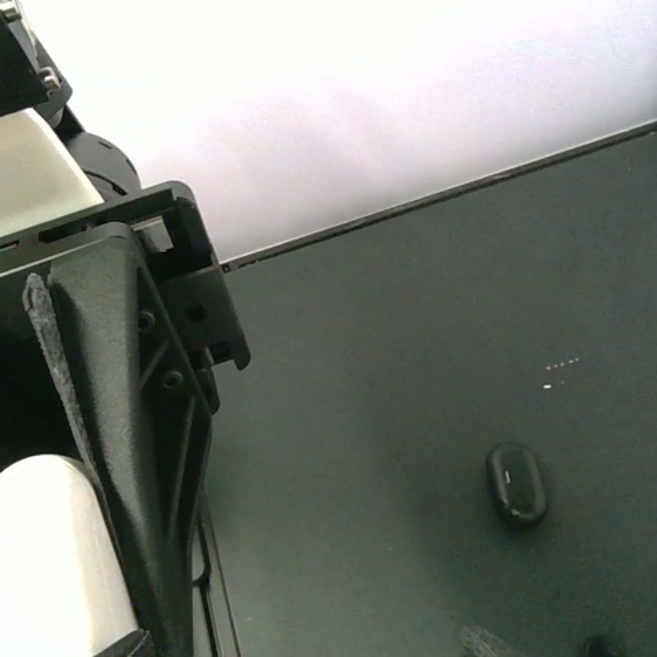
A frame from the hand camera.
Say how far the white case seen at [45, 555] is from the black case seen at [516, 482]. I need it in millimeters.
Answer: approx. 399 mm
narrower than 20 mm, the black case seen at [516, 482]? Yes or no?
Answer: no
Which has the lower depth value, the white case seen at [45, 555] or the black case seen at [516, 482]?
Answer: the white case
Can you estimate how long the black case seen at [516, 482] is (millimeters)?
Answer: approx. 63 mm
